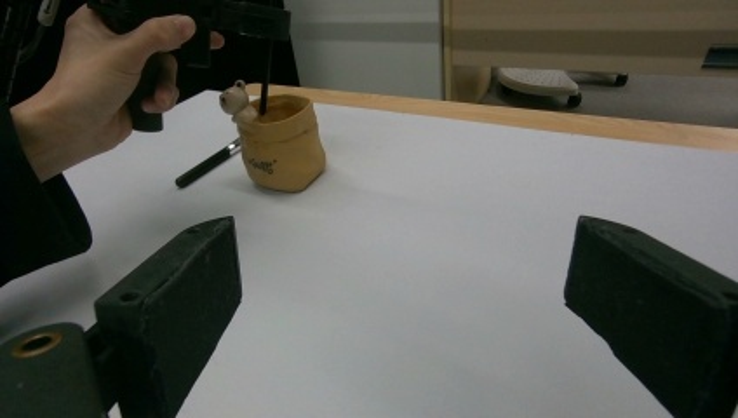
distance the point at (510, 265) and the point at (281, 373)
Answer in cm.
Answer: Roughly 17.0 centimeters.
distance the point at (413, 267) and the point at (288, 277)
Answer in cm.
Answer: Roughly 9.5 centimeters.
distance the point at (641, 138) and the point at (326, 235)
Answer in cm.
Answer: Roughly 36.2 centimeters.
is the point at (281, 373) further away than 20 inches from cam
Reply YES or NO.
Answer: NO
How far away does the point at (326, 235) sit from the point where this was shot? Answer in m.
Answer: Its depth is about 0.321 meters.
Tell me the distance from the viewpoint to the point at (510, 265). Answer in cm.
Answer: 26.9 centimeters or so.
